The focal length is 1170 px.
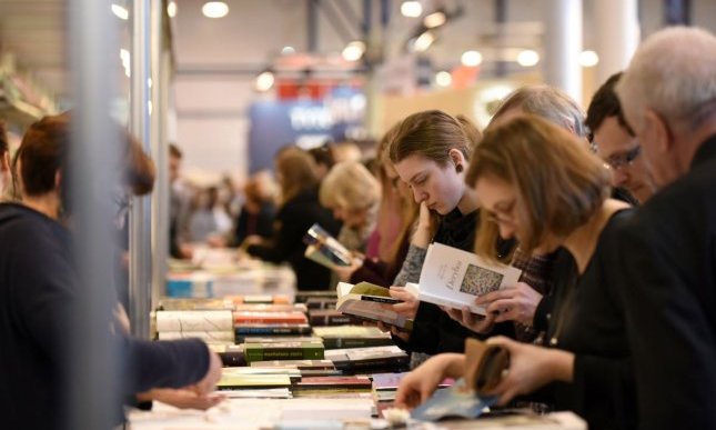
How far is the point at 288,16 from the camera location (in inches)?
979

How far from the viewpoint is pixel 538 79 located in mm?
8875

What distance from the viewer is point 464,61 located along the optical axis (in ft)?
66.5

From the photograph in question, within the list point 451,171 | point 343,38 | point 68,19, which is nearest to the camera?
point 68,19

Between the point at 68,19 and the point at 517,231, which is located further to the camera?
the point at 517,231

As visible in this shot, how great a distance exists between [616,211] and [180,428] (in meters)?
1.04

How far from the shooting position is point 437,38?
13.9 m

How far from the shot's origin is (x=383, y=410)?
2686 millimetres

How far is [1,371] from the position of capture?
2305 millimetres

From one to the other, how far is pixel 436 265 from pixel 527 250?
70cm

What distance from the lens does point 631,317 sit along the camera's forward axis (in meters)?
2.13

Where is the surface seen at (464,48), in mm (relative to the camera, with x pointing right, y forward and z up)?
(1726, 18969, 2697)

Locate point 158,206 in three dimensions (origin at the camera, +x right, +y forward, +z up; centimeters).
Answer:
(-108, 634, 5)

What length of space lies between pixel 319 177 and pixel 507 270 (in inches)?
222

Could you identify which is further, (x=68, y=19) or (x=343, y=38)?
(x=343, y=38)

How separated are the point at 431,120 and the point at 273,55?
18700 mm

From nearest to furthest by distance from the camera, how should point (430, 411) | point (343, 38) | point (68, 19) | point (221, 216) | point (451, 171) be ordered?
point (68, 19) < point (430, 411) < point (451, 171) < point (221, 216) < point (343, 38)

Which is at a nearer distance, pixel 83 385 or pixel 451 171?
pixel 83 385

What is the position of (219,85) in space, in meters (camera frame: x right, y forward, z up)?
(-2.96, 24.97, 2.77)

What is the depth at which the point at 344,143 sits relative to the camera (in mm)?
10172

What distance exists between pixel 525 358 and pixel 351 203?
14.4 ft

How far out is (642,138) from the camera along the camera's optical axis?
2252mm

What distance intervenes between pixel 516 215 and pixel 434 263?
0.78 meters
